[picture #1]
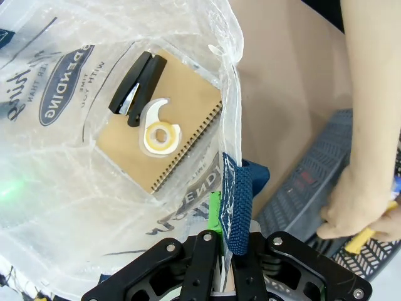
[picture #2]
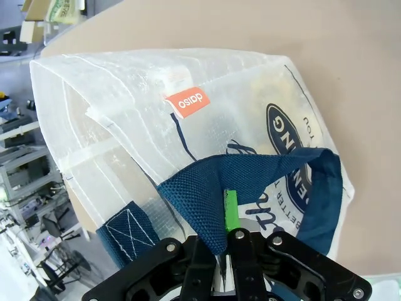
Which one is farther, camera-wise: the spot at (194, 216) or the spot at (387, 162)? the spot at (387, 162)
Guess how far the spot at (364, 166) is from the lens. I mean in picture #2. 30.8 centimeters
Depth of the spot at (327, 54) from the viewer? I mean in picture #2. 28.1 centimeters
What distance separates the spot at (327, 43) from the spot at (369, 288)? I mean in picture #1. 40.0 centimeters
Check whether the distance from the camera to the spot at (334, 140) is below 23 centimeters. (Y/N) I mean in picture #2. N
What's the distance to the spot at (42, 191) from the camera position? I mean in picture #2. 179.2 centimeters
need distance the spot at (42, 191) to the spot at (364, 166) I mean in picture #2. 234.7 centimeters
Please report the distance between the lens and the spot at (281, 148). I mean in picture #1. 37.5 centimeters
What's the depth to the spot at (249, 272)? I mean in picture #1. 8.0 centimeters
